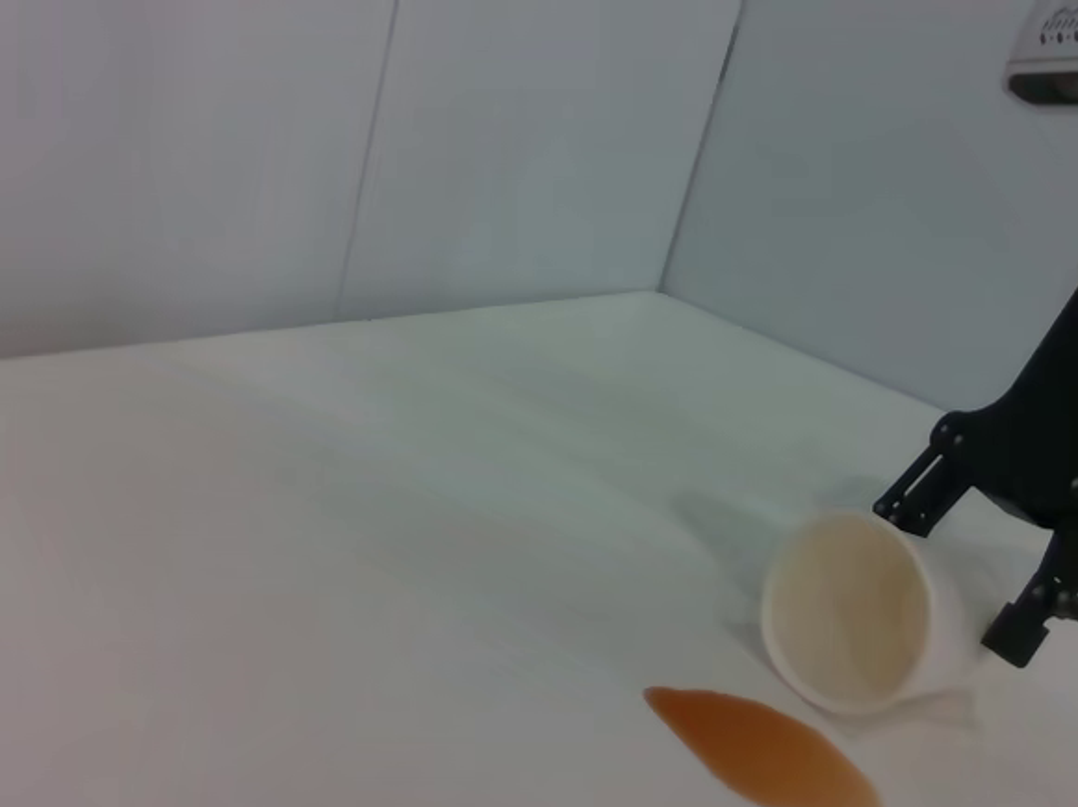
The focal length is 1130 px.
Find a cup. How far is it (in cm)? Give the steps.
Location: (858, 614)
Edge pixels: (839, 513), (892, 708)
Span in the image = √((892 - 839)² + (708 - 513)²) = 202 px
Real span ≈ 7.6 cm
Depth = focal length · real span / span in the image = 1130 · 7.6 / 202 = 42.5 cm
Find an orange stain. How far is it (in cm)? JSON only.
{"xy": [765, 754], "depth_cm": 37.4}
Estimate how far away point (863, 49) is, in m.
0.850
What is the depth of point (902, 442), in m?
0.766
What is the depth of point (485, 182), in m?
0.710
